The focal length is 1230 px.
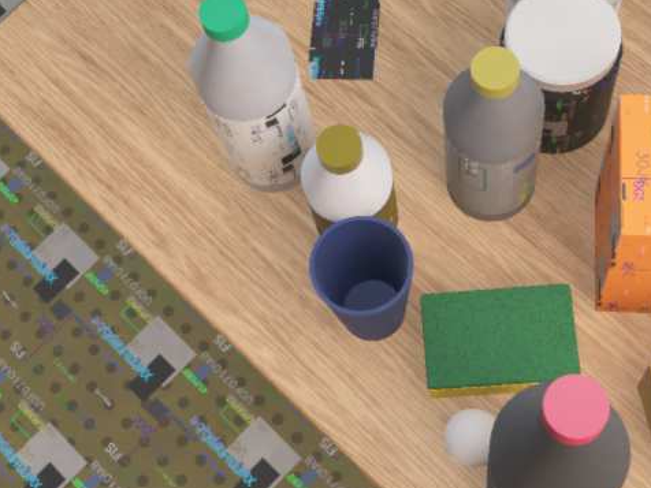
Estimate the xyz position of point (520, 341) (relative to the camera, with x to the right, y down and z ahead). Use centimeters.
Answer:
(13.4, 6.7, 85.6)

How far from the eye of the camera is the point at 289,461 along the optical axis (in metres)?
1.497

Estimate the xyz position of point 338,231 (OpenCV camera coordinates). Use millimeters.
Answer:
(9, -8, 830)

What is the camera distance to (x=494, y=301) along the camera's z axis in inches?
34.13

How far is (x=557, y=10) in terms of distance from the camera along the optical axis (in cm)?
84.4

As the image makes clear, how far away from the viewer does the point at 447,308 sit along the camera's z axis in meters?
0.869

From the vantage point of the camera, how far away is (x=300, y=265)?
3.047ft

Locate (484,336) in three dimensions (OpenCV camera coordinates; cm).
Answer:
(11.0, 6.4, 85.9)

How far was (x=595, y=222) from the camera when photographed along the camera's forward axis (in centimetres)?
90.8

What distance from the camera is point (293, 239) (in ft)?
3.071

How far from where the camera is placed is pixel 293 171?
92.5cm

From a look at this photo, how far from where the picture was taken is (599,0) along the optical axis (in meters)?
0.842
